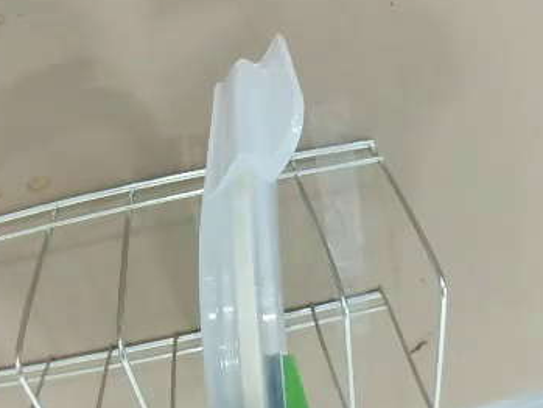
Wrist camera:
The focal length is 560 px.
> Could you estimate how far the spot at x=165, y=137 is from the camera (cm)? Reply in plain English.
The photo places the spot at x=165, y=137 at a depth of 24.5 cm.
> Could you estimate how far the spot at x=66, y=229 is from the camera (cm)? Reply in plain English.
The photo places the spot at x=66, y=229 at a depth of 25.8 cm.
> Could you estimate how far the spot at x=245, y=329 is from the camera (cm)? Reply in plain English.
The photo places the spot at x=245, y=329 at a depth of 10.5 cm.
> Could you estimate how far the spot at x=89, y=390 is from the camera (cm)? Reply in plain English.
The photo places the spot at x=89, y=390 at a depth of 30.5 cm.
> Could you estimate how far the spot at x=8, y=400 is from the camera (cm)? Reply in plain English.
The photo places the spot at x=8, y=400 at a depth of 30.2 cm.
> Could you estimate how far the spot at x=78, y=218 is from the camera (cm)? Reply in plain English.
The photo places the spot at x=78, y=218 at a depth of 25.2 cm.
